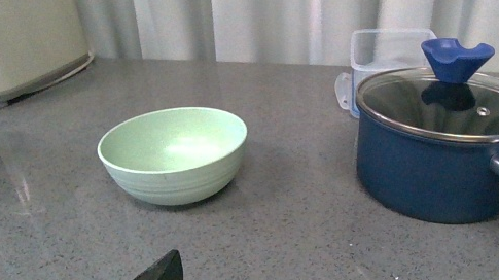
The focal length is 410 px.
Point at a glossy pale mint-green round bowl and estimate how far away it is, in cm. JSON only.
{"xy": [173, 154], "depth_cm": 43.7}
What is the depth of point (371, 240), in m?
0.34
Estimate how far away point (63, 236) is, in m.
0.34
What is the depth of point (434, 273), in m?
0.31
